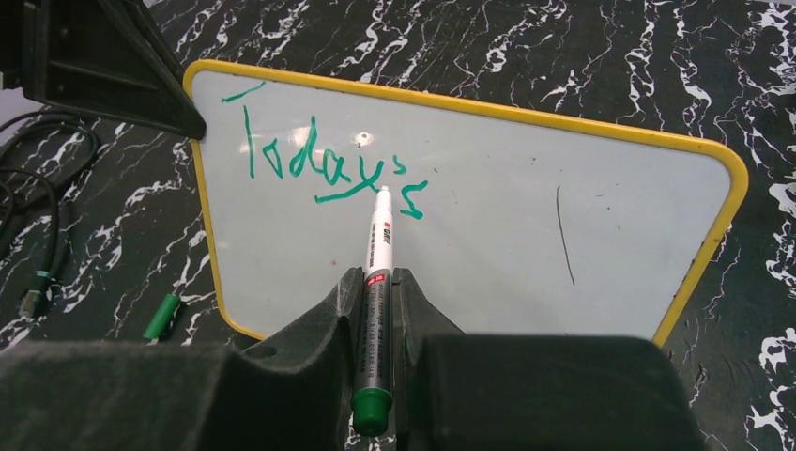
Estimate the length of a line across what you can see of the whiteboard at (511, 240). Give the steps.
True size ~ 29.3 cm
Edge pixels: (201, 193), (702, 270)
Size in the image = sqrt((702 - 201)**2 + (270 - 193)**2) = 507 px
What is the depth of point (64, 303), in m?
0.395
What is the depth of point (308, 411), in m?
0.056
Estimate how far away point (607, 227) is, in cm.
19.1
